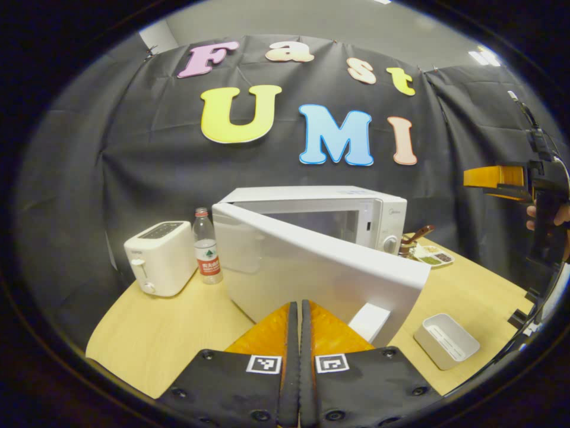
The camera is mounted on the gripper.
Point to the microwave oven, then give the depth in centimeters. x=328, y=207, 40 cm
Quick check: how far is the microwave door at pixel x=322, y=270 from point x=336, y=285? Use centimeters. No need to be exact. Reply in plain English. About 2 cm apart.
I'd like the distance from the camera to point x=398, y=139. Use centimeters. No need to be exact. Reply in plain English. Roughly 82 cm.
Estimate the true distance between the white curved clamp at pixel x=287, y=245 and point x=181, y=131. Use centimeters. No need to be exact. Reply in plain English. This photo doesn't show any white curved clamp.
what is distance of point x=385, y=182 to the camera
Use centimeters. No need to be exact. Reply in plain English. Roughly 84 cm.
